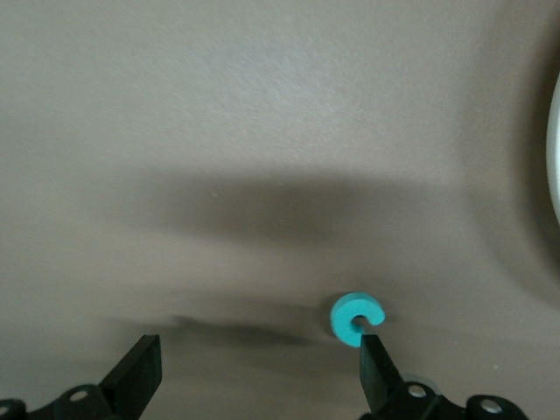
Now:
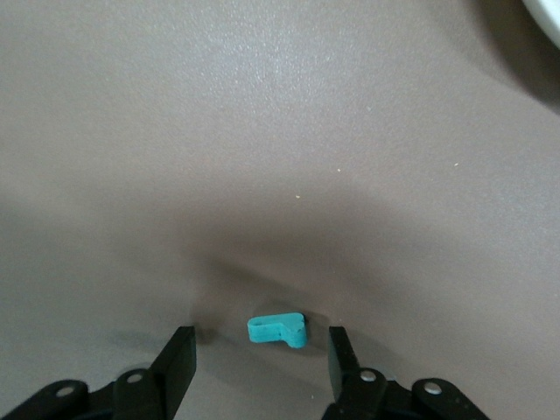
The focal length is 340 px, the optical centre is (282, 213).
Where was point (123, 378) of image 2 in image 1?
on the gripper
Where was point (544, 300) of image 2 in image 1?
out of view
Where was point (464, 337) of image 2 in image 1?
out of view
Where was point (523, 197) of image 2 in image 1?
out of view
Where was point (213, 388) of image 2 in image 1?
out of view
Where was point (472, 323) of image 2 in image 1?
out of view
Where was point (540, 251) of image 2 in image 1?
out of view
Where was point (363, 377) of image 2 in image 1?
on the gripper
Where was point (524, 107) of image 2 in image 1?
out of view
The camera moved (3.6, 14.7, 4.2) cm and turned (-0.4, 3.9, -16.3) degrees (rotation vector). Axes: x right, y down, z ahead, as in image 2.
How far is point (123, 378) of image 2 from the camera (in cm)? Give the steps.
Match in image 1: it moves with the camera, so can't triangulate
Depth by eye ≈ 11.2 cm
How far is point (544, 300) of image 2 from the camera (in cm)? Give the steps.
Match in image 1: out of view, so can't triangulate
Depth by eye ≈ 15.5 cm
